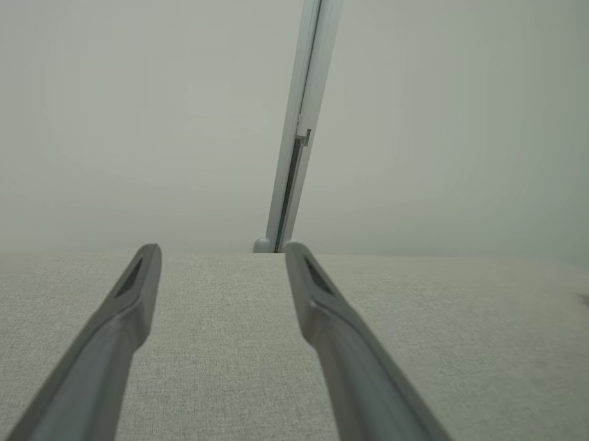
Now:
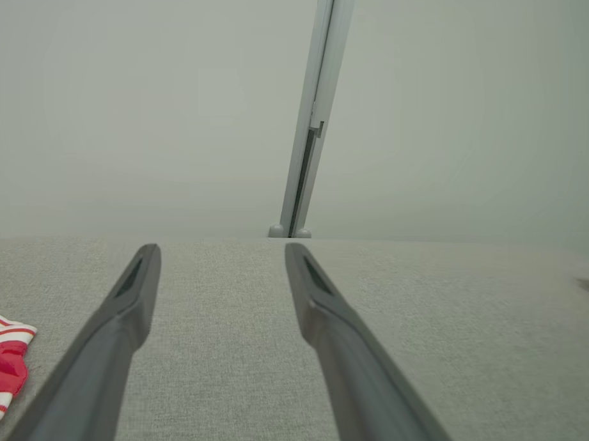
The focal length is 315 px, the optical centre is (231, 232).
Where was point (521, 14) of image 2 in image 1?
[510, 22]
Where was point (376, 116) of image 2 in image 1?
[365, 124]
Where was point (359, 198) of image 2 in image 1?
[348, 209]
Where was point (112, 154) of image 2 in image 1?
[86, 162]
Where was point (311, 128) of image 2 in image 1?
[297, 137]
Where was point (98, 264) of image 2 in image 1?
[58, 289]
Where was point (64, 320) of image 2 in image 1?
[8, 362]
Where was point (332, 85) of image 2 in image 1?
[319, 92]
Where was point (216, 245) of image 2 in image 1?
[196, 264]
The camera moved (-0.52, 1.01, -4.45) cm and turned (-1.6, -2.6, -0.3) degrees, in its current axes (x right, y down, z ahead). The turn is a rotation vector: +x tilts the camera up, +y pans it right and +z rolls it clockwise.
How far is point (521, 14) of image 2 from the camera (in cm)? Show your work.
In image 1: (510, 22)
Lens distortion: too large to triangulate
Depth by eye: about 60.0 cm
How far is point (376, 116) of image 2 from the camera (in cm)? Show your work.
In image 1: (365, 124)
Lens distortion: small
Without the rotation = (365, 124) rotated by (1.6, 2.6, 0.3) degrees = (384, 112)
Parallax in x = 384 - 376 = 8 px, too small to triangulate
Depth by eye: about 68.7 cm
